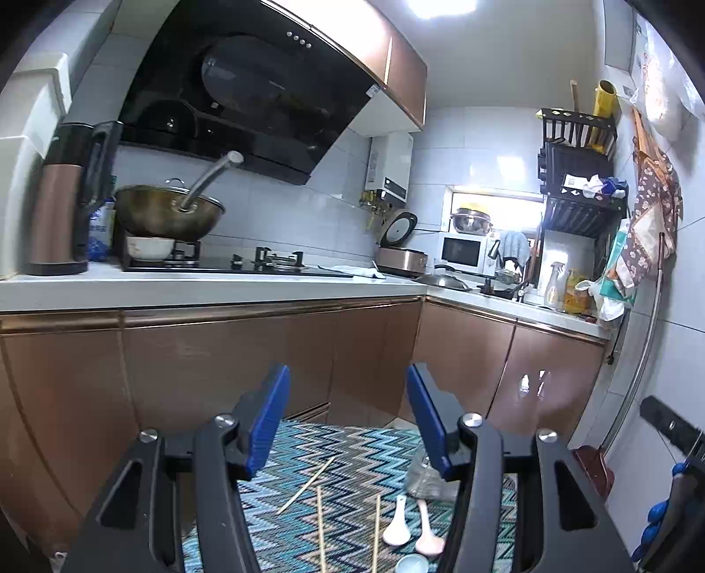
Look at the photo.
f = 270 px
The chopsticks at <320, 522>: more than 150 millimetres from the lens or not? True or false?

true

How far is the spot at <240, 126> from me, looking through this camera? Reply in plain English.

Somewhere near 755 millimetres.

What depth would a depth sensor at the camera report for the holder at <419, 478>? Reply in plain English.

Roughly 396 millimetres from the viewpoint.

Camera distance of the spot at <465, 191>? Reply in plain English.

1661 millimetres, roughly.

Please determine how far apart the chopsticks at <320, 522> and the holder at <419, 478> are. Reply in plain English.

I get 192 millimetres.

What's the camera depth reading for the spot at <394, 223>? Reply in plain English.

The camera is 1674 millimetres from the spot at <394, 223>.

